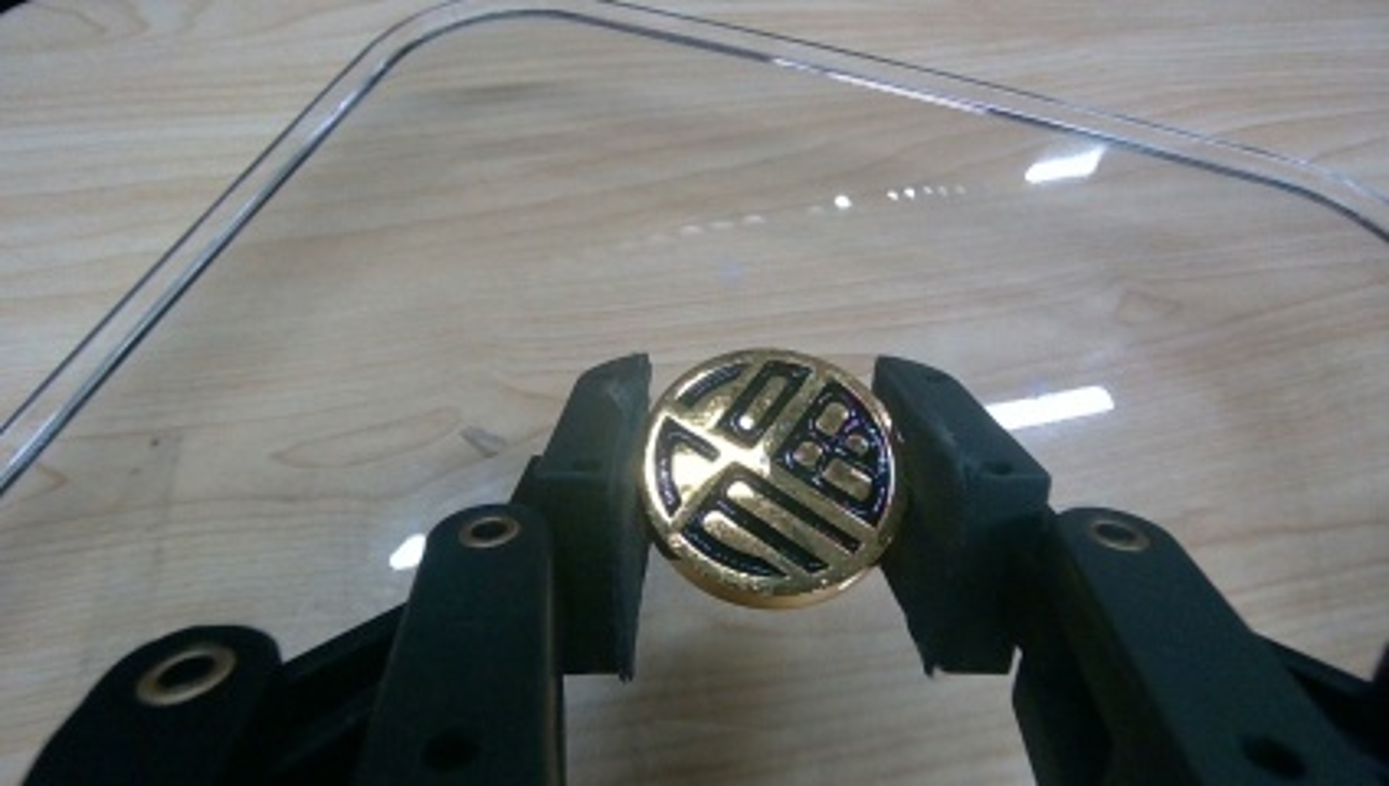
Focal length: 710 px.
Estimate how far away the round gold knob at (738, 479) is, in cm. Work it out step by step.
Real span: about 2.9 cm
Edges: (643, 479), (902, 479)
Span in the image = 902 - 643 = 259 px
Distance from the camera = focal length * real span / span in the image = 710 * 2.9 / 259 = 7.9 cm
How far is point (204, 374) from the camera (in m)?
0.154
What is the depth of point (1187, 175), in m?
0.220
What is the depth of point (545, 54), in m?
0.236
